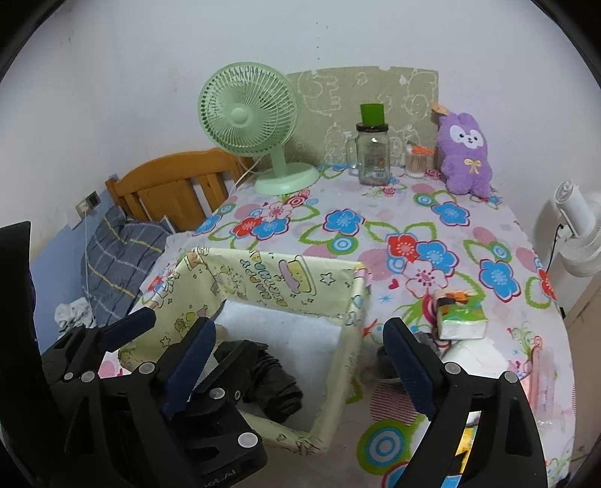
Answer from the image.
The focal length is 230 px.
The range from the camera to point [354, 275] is 7.6 inches.
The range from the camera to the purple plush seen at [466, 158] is 15.0 inches.
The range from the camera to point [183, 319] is 9.3 inches.
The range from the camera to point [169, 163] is 29.3 inches.
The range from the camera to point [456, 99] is 15.1 inches.
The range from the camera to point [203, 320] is 4.2 inches.
